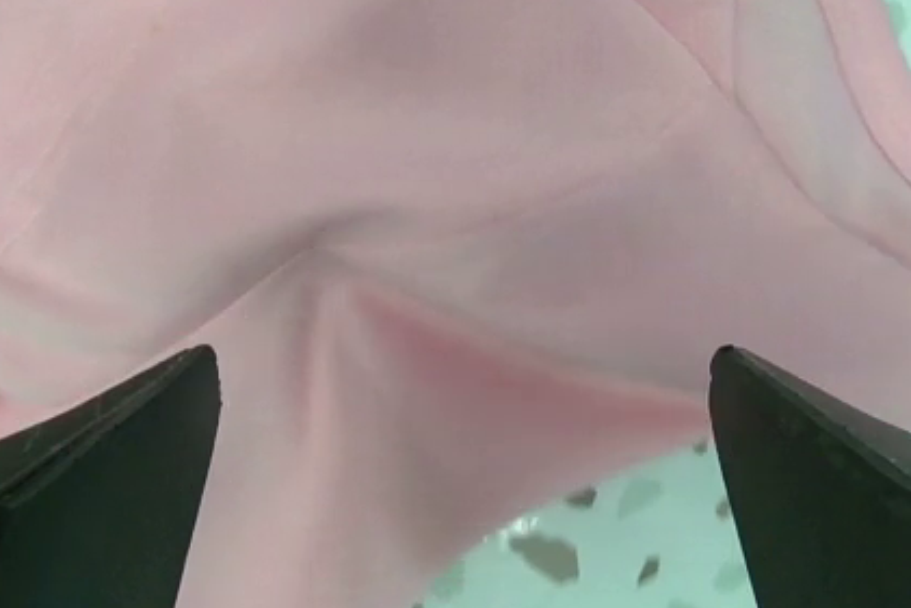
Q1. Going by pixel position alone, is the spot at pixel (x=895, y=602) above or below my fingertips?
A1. below

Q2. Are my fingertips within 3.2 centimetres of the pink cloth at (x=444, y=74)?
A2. no

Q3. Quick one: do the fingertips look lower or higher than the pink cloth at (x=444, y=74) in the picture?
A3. lower

